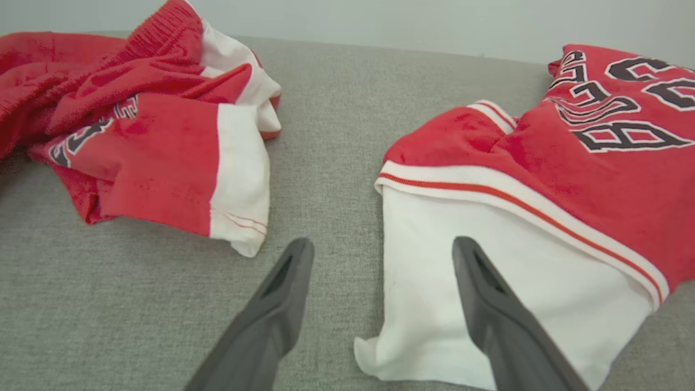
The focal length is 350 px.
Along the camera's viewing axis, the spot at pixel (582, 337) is 13.7 centimeters out.
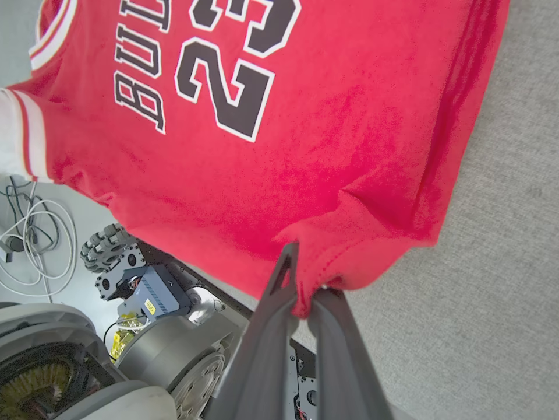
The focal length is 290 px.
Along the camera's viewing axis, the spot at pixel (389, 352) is 16.4 centimeters out.
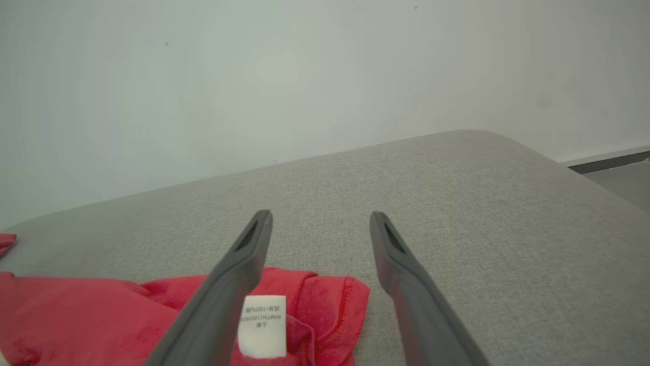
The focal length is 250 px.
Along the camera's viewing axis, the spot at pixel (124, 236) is 31.9 centimeters out.
